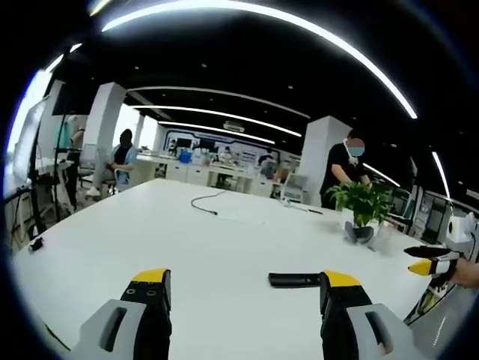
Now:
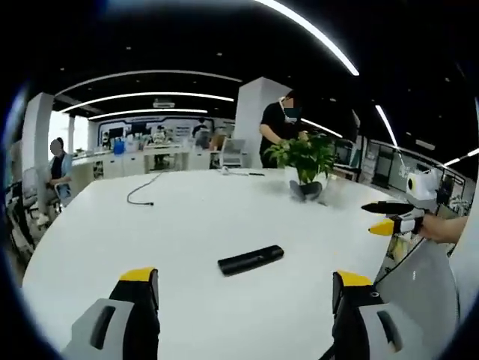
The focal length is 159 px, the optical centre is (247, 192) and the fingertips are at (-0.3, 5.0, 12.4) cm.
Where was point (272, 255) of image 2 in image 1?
[317, 281]
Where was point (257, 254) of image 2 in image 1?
[306, 277]
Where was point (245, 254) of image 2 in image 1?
[296, 274]
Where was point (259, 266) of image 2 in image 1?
[305, 287]
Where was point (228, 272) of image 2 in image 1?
[277, 286]
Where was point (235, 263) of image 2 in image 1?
[284, 280]
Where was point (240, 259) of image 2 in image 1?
[290, 277]
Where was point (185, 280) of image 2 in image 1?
[234, 282]
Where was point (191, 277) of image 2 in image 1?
[240, 282]
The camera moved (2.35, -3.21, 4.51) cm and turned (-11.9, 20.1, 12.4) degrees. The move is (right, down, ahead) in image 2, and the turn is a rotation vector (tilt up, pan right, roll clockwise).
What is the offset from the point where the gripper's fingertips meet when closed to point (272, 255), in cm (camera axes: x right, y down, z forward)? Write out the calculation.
Match in image 1: (317, 281)
Lens distortion: too large to triangulate
Depth ≈ 33.0 cm
Right of the camera ≈ 5.4 cm
Down from the camera ≈ 13.8 cm
Offset = (right, down, depth) - fingertips = (5.4, 13.8, 33.0) - (-0.3, 5.0, 12.4) = (5.7, 8.8, 20.6) cm
If I closed now, would that point be between the fingertips? no
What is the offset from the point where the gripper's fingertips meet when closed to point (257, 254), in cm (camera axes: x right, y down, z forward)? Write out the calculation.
Match in image 1: (306, 277)
Lens distortion: too large to triangulate
Depth ≈ 32.6 cm
Right of the camera ≈ 2.2 cm
Down from the camera ≈ 13.4 cm
Offset = (right, down, depth) - fingertips = (2.2, 13.4, 32.6) - (-0.3, 5.0, 12.4) = (2.5, 8.4, 20.2) cm
If I closed now, would that point be between the fingertips? no
